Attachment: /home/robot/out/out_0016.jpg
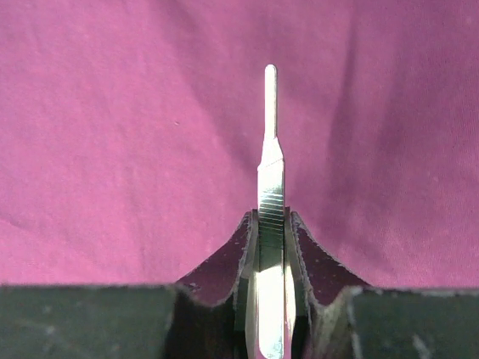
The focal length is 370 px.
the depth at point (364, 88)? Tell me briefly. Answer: Estimated at 5.9 inches.
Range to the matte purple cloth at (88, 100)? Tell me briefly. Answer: Roughly 7.4 inches from the viewpoint.
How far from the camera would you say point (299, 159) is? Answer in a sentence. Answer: Its depth is about 6.6 inches.
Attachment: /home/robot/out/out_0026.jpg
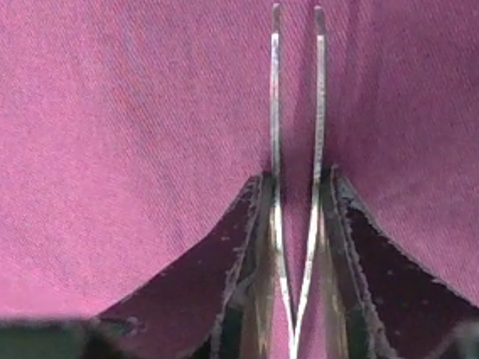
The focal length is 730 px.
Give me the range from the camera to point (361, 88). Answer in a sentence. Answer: I'd estimate 5.3 inches.
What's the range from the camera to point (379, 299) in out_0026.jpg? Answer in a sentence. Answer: It's 3.4 inches away.
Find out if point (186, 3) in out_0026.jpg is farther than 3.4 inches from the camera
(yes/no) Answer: Yes.
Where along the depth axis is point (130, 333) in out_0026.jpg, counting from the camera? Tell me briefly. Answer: Depth: 3.0 inches.
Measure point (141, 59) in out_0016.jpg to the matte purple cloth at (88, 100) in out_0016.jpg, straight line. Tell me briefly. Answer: Around 1.4 inches, point to point.
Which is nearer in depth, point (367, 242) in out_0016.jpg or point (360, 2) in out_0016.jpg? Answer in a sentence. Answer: I'd say point (360, 2) in out_0016.jpg.
